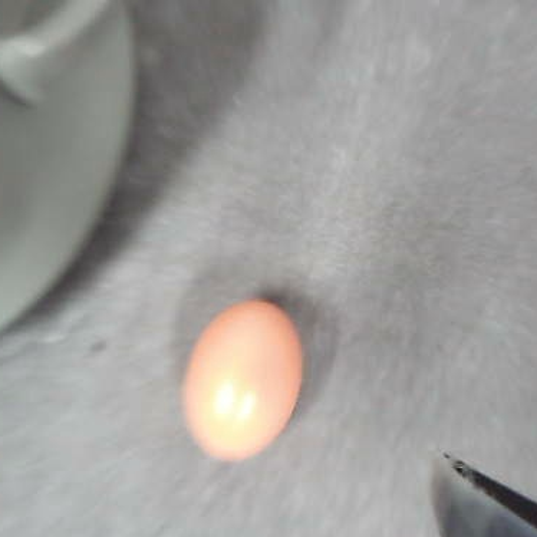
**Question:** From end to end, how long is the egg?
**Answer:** roughly 61 mm

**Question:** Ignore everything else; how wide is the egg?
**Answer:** roughly 42 mm

